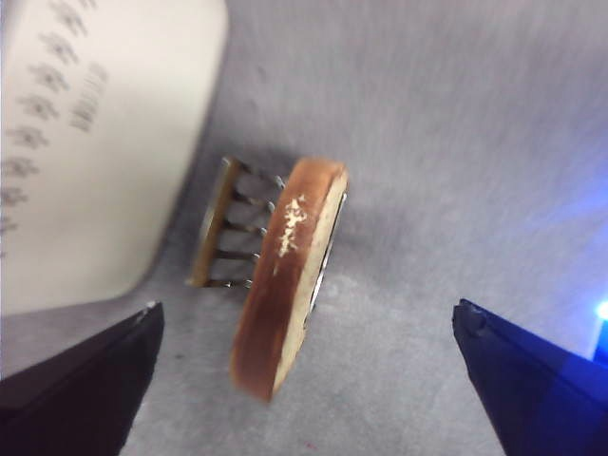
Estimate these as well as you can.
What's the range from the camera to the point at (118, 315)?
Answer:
Roughly 13.6 inches.
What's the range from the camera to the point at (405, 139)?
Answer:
Roughly 11.7 inches.
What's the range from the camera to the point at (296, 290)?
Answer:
Roughly 6.3 inches.
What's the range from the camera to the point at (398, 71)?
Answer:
Roughly 11.8 inches.
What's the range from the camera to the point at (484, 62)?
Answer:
Roughly 11.3 inches.
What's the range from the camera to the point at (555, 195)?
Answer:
Roughly 10.7 inches.
